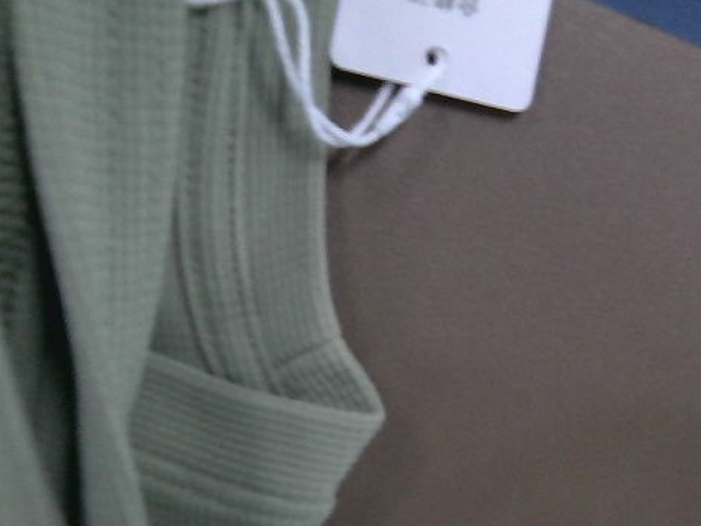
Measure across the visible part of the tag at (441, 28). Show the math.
Real size ~ 4.1 cm
Edge pixels: (337, 8), (543, 49)
Size in pixels = sqrt((543 - 337)**2 + (49 - 8)**2) = 210 px
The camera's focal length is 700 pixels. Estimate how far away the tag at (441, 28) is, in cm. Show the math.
Distance from the camera = focal length * real size / size in pixels = 700 * 4.1 / 210 = 13.7 cm
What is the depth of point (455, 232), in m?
0.142
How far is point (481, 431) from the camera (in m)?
0.148
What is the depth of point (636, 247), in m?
0.148
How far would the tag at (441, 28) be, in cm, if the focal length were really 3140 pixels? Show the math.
Distance from the camera = focal length * real size / size in pixels = 3140 * 4.1 / 210 = 61.3 cm
